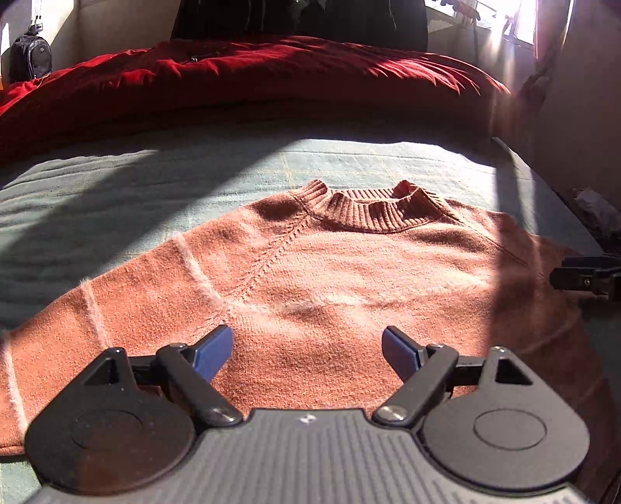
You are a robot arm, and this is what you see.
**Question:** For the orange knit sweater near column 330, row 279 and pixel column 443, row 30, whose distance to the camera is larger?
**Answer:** pixel column 443, row 30

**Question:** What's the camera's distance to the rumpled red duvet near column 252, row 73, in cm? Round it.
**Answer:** 48

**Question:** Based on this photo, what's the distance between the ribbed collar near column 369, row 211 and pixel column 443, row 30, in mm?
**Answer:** 2640

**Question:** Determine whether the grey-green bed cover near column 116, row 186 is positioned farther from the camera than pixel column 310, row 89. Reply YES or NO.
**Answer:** NO

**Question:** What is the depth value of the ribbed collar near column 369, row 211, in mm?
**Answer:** 326

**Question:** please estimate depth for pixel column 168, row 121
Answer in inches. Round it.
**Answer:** 19

